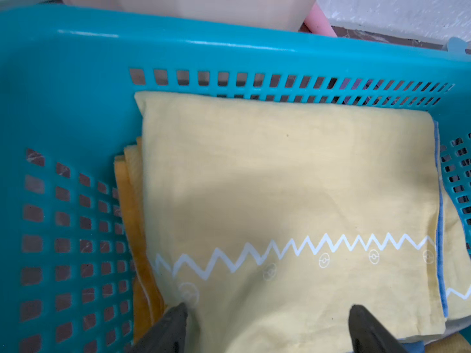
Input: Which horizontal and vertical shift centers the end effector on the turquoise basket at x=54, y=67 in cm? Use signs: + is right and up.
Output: -9.0, 9.1
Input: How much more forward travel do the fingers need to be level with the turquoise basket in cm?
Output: 4.3
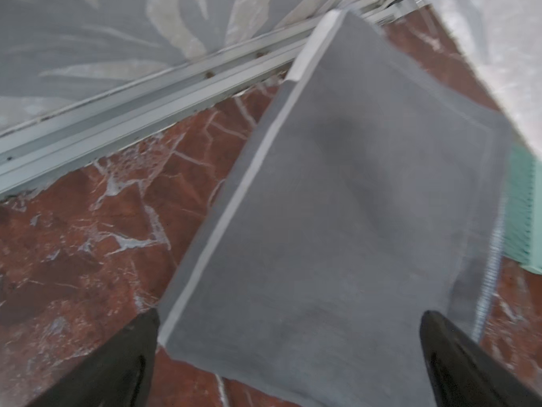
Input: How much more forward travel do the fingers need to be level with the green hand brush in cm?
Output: 14.8
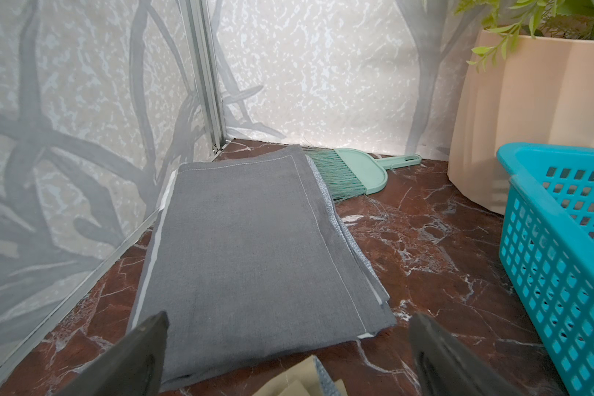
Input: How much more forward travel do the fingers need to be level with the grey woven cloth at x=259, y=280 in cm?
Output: 10.2
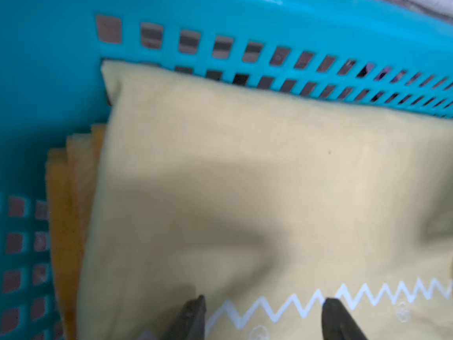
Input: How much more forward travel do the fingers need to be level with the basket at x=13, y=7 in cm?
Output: 1.2
